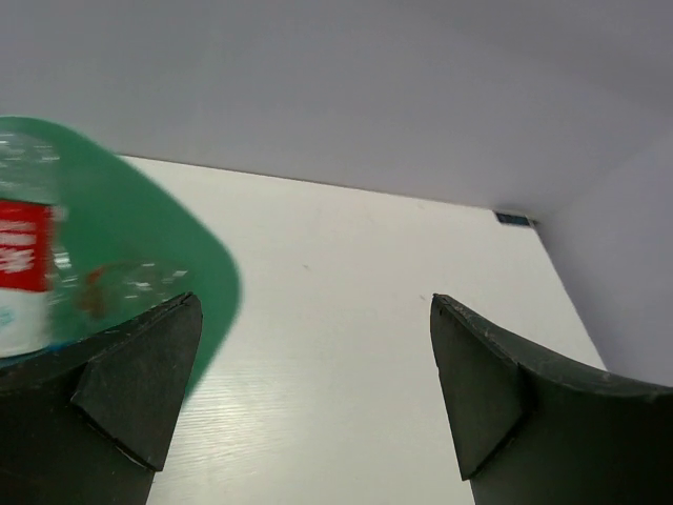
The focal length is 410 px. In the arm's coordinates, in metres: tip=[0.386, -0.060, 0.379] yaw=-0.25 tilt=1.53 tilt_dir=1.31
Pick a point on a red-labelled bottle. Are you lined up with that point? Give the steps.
Red-labelled bottle: pixel (21, 247)
Going straight down, the gripper lands at: (173, 468)
Error right in the picture ≈ -0.131 m
Error up in the picture ≈ 0.063 m
Picture right, in the arm's axes = (cos(yaw), sin(yaw)) = (cos(-0.25), sin(-0.25)) = (0.969, -0.247)
Picture up, in the arm's axes = (-sin(yaw), cos(yaw)) = (0.247, 0.969)
Move = error right × picture right + error up × picture up = -0.131 × (0.969, -0.247) + 0.063 × (0.247, 0.969) = (-0.111, 0.093) m
New position = tip + move = (0.386, -0.060) + (-0.111, 0.093) = (0.275, 0.033) m
Distance to move = √((-0.111)² + 0.093²) = 0.145 m
Lined up (within 0.02 m)? 0.145 ≥ 0.02, so no
